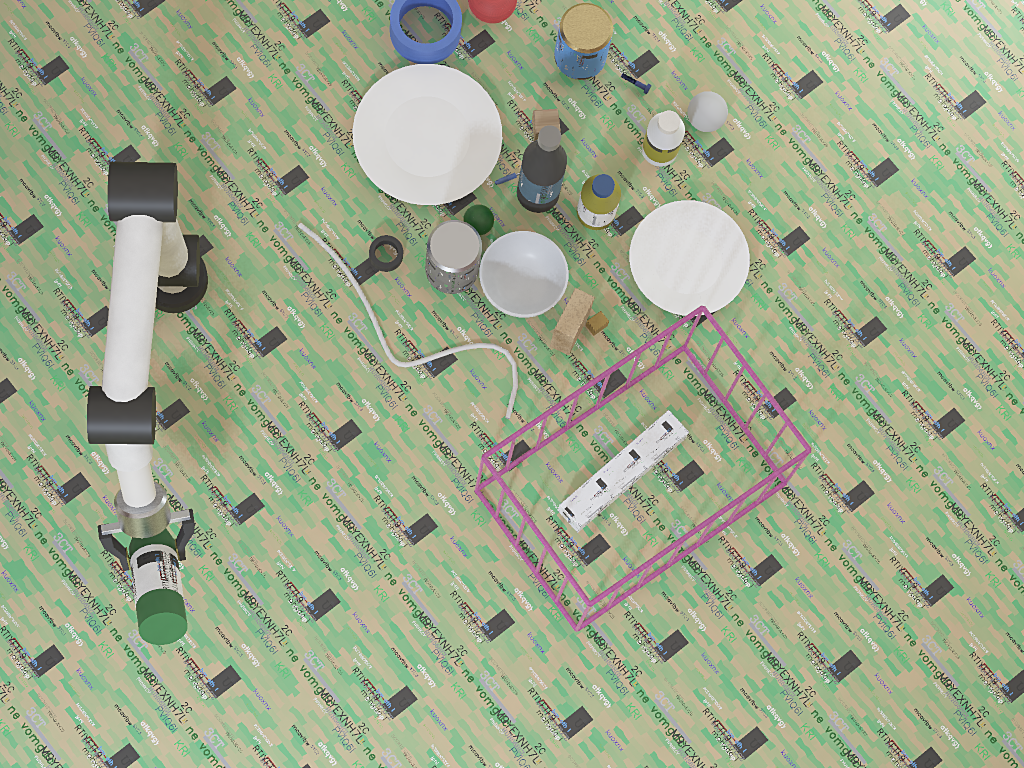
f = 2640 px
**How far away does the ball at (707,111) sit from the point where this was shot? No need to be exact.**
3.7 m

**distance from the ball at (707,111) to the plate at (427,134)? No need to be exact.**
0.4 m

**I want to know how far the bottle at (157,589) is from the camera. No need to be exact.**
3.3 m

